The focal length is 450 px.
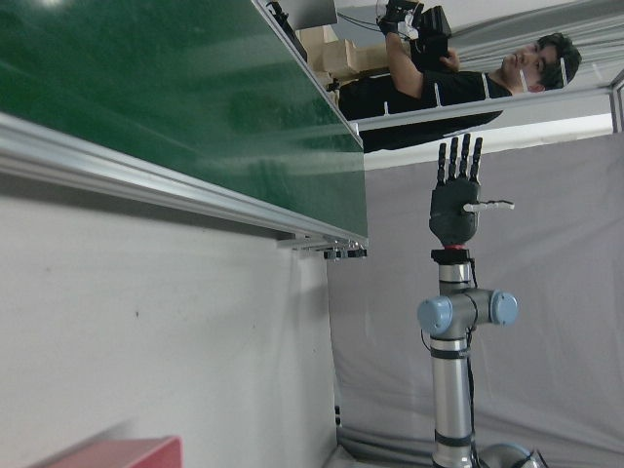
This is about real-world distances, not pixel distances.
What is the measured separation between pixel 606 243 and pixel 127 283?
1300 millimetres

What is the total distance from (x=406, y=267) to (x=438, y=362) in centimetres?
54.2

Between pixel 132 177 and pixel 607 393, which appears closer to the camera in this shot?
pixel 132 177

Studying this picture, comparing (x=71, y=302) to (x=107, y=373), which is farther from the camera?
(x=107, y=373)

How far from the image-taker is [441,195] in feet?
3.628

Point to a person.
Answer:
(468, 78)

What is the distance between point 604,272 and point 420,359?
593 mm

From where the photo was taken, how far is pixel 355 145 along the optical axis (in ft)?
3.800

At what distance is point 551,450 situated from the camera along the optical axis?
1.318 metres

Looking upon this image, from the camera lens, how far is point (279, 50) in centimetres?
64.2

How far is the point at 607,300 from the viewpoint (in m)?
1.287

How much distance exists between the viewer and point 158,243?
2.191ft

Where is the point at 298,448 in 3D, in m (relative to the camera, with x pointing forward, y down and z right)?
(1.165, 0.558, -0.038)

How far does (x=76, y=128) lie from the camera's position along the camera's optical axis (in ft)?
0.898

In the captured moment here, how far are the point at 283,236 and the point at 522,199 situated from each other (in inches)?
29.80

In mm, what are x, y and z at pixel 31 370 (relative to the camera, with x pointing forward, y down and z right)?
(454, 139, -285)

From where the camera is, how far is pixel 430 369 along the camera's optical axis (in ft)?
4.705

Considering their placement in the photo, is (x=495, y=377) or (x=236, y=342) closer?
(x=236, y=342)
